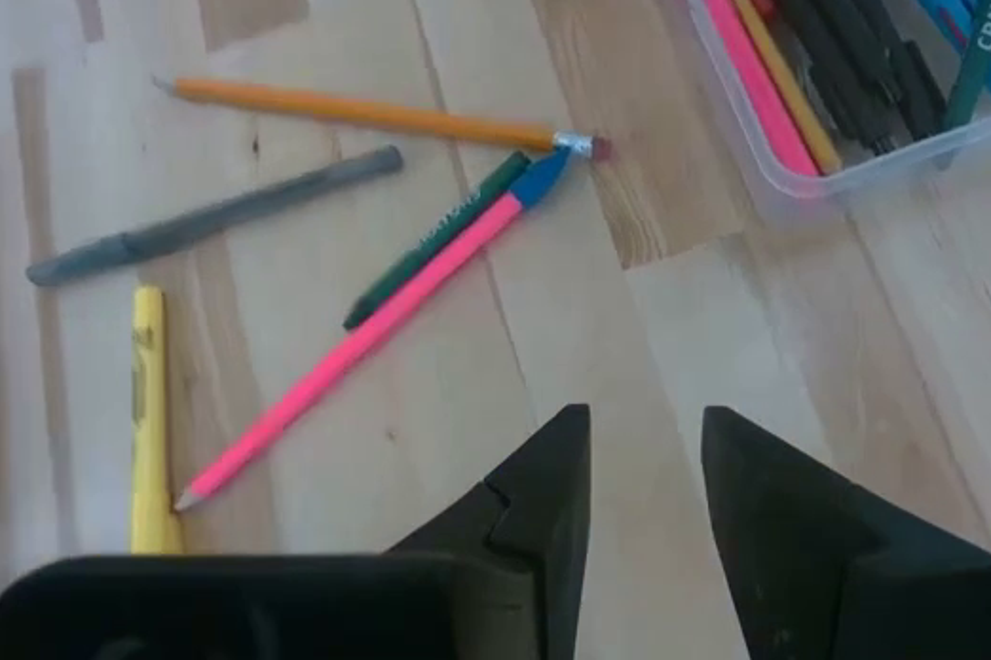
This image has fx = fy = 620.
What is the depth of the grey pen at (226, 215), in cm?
24.6
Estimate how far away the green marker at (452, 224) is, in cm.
22.2
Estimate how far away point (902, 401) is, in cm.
19.5
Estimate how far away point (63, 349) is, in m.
0.23
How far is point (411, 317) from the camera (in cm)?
22.0
